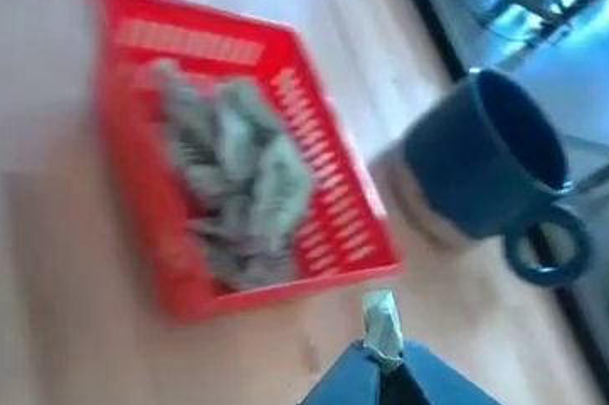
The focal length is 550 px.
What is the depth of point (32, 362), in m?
0.202
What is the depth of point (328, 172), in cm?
29.2
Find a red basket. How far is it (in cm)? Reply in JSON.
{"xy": [222, 44], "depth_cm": 28.1}
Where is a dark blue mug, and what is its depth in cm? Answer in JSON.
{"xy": [485, 153], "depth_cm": 33.9}
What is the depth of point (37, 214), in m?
0.228
